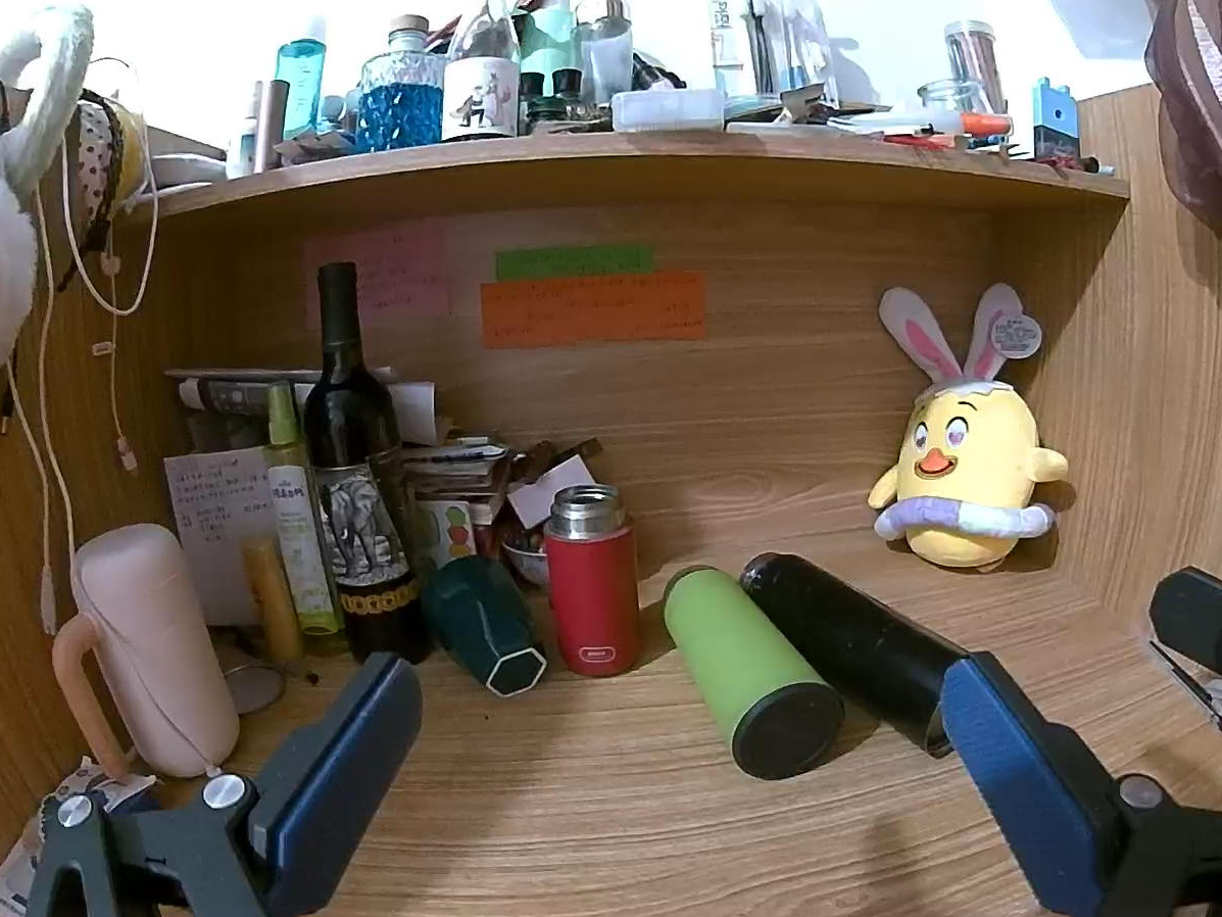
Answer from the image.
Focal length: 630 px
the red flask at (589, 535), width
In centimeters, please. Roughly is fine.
My estimate is 6cm.
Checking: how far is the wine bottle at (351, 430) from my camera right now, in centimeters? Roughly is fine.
Roughly 38cm from the viewpoint.
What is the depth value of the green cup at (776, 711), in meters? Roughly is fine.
I'd say 0.31m.
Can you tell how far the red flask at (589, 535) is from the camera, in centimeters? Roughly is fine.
Roughly 40cm from the viewpoint.
